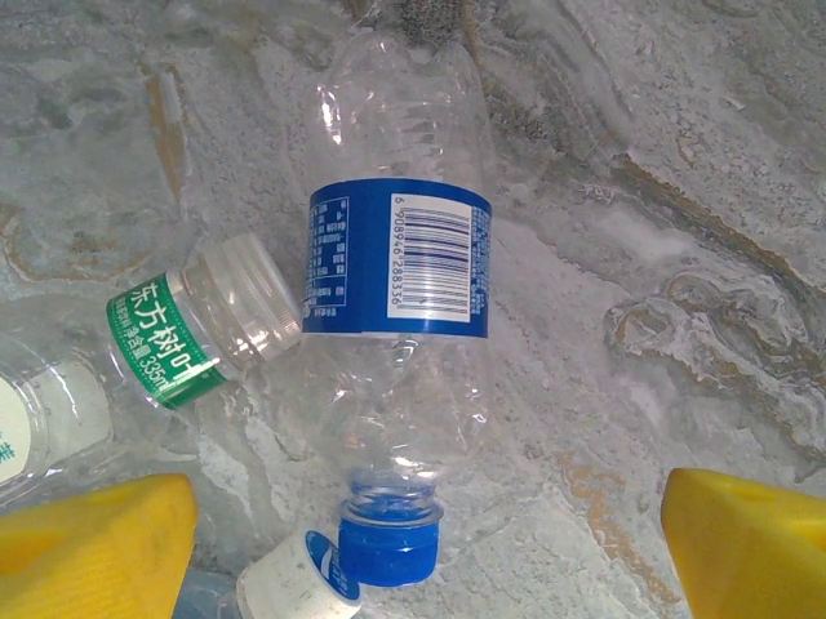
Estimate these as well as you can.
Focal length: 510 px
Prompt: Moving forward 5cm along where it's aimed, does the hand stay short of the white cap at (294, 587)? Write 1 for yes and 0 for no.
Response: 0

Prompt: In the left-right direction, how far is the green-labelled bottle from the fingers in centimeters? Use signs: + is right.
Response: -6.7

Prompt: In the approach direction, what's the distance between the fingertips and the green-labelled bottle in centimeters?
Response: 5.9

Prompt: How much further along its pointing direction must the tool tip go to reach the level of the blue cap at (389, 550) in centimeters?
Response: 3.0

Prompt: Left or right of the claw is the white cap at (294, 587)?
Response: left

